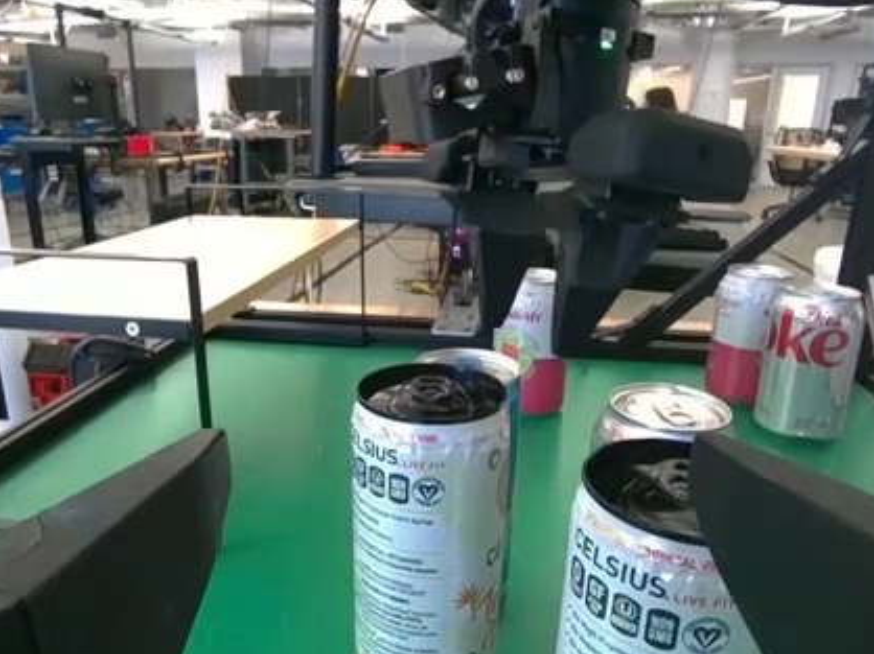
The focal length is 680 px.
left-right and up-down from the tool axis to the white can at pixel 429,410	0.1 centimetres left, then 4.3 centimetres down
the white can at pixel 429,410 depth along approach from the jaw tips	10.8 centimetres
